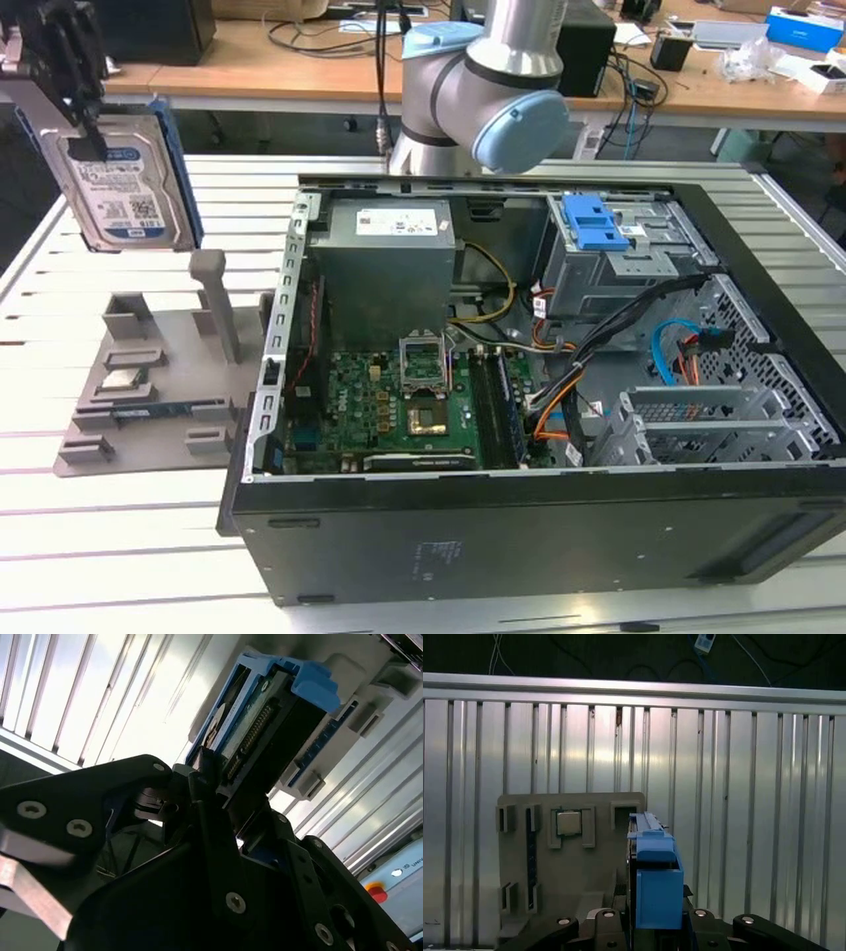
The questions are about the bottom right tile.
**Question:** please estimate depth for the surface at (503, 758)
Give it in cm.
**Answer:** About 37.5 cm.

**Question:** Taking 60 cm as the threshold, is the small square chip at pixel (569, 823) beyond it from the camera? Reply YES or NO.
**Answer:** NO

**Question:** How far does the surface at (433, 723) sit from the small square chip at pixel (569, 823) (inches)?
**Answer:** My estimate is 9.5 in.

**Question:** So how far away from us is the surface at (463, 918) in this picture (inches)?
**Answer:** About 14.7 in.

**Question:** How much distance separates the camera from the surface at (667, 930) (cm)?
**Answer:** Roughly 11.6 cm from the viewpoint.

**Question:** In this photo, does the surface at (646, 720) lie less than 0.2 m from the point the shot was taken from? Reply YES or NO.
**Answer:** NO

